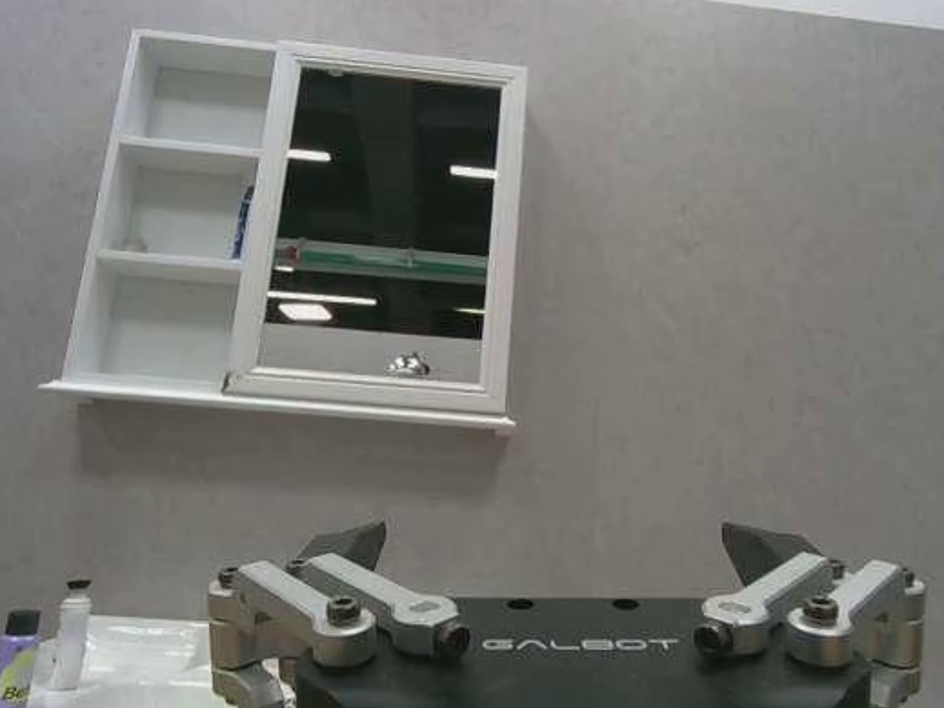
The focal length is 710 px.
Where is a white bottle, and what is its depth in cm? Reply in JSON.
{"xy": [79, 605], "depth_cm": 97.5}
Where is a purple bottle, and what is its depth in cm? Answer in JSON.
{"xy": [13, 659], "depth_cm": 83.9}
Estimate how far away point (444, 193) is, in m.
1.27
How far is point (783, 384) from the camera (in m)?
1.32
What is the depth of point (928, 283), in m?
1.35
